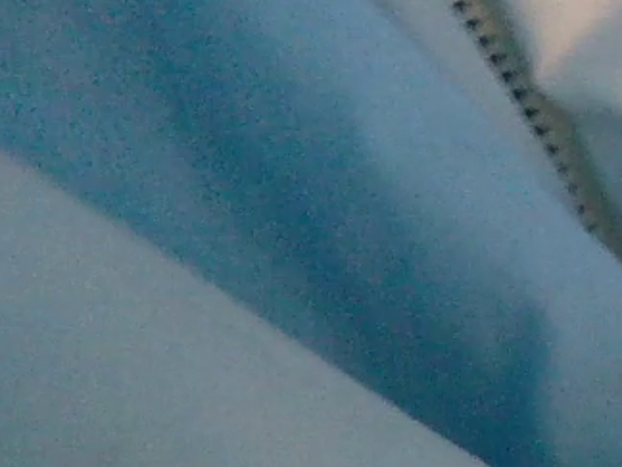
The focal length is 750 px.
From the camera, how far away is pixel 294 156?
0.09m

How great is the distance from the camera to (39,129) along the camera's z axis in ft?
0.29

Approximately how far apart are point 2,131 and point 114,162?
0.01 metres

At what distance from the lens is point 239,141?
0.09m

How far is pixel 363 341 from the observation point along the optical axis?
9.4 cm

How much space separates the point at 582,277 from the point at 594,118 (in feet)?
0.08

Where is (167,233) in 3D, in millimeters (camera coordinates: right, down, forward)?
(-16, 0, 91)

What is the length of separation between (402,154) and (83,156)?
0.04 meters

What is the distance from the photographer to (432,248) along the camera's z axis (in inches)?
3.53

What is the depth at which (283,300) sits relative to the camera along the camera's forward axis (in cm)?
9.3

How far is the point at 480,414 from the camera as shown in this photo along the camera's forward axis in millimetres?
93

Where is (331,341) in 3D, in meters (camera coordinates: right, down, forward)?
(0.003, 0.013, 0.094)

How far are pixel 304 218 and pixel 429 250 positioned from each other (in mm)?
16

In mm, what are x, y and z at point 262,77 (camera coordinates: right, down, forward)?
(-5, -18, 90)

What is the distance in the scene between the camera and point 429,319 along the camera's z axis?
9.2 cm

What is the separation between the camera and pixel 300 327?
0.09 meters

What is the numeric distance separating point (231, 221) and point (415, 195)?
2.3 centimetres
